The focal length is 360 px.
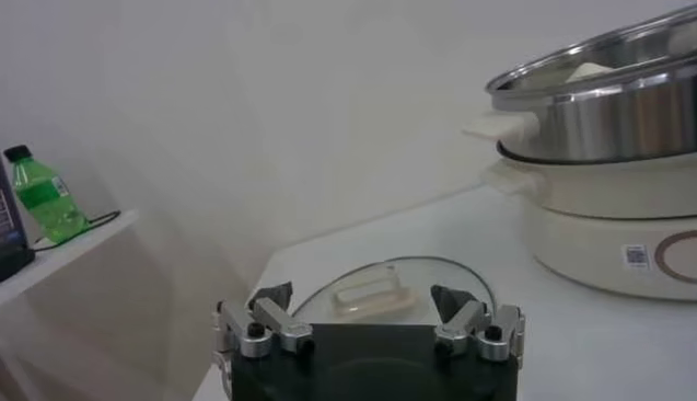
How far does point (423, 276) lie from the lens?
1.668 feet

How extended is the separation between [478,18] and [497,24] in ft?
0.112

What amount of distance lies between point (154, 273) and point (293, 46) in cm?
61.8

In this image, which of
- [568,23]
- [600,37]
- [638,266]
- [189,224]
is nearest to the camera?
[638,266]

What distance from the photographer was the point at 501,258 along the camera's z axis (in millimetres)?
485

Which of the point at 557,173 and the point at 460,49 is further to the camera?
the point at 460,49

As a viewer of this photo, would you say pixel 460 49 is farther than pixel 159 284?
No

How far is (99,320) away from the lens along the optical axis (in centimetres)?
92.7

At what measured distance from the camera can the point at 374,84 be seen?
67.0cm

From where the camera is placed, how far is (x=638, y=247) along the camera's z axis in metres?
0.316

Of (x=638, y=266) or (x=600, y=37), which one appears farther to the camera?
(x=600, y=37)

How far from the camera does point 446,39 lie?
63.1 centimetres

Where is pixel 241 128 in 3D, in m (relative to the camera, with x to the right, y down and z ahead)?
(-0.215, -0.143, 0.722)

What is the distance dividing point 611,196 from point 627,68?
0.355 feet

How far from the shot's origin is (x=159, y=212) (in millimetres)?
803

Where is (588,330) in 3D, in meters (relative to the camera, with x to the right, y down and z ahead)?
(0.227, 0.123, 0.335)

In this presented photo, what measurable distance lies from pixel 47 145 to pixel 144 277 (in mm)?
356

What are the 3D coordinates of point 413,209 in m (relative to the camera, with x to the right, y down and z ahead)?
(0.131, 0.019, 0.729)

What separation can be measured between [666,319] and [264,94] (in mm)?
662

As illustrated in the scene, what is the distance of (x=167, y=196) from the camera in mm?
788

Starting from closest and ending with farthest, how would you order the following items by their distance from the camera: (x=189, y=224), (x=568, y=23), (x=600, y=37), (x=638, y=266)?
(x=638, y=266)
(x=600, y=37)
(x=568, y=23)
(x=189, y=224)

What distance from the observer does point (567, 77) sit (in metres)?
0.461

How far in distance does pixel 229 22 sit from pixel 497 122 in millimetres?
530
